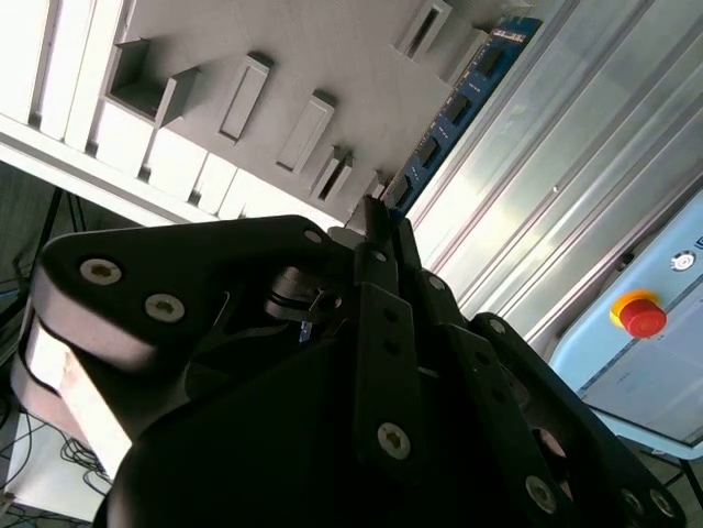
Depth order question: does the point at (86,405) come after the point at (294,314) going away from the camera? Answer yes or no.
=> no
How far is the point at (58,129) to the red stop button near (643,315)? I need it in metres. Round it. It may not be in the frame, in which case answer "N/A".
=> 0.45
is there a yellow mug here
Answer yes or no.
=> no
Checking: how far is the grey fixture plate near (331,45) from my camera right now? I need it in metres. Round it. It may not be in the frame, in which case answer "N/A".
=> 0.27
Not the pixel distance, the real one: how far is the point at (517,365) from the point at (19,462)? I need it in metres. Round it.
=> 2.15
